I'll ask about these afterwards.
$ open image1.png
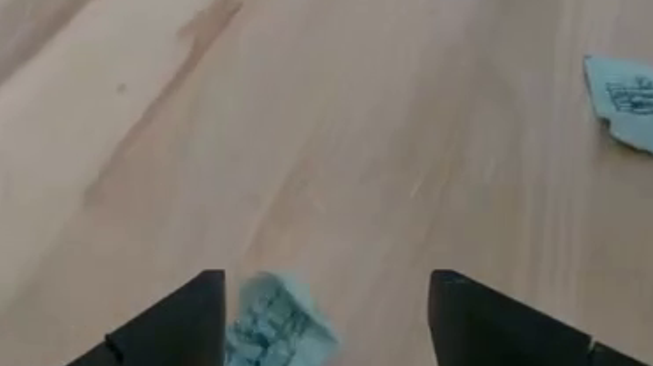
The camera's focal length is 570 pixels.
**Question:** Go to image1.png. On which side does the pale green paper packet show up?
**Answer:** Right.

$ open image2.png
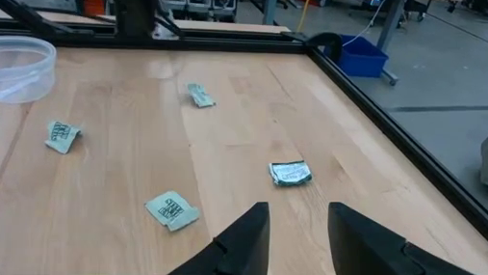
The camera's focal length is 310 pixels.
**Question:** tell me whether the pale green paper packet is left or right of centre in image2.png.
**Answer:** Left.

